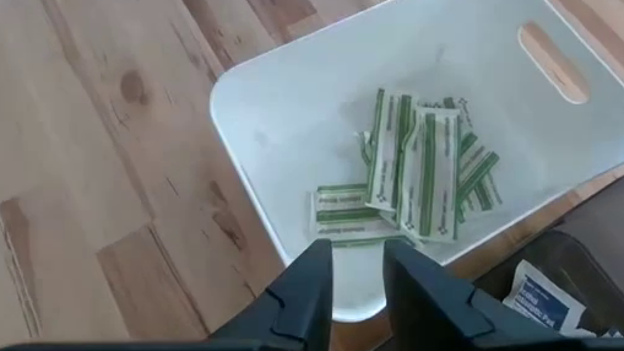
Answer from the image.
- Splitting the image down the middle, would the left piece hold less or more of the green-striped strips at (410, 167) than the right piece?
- less
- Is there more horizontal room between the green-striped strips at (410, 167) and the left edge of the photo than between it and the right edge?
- yes
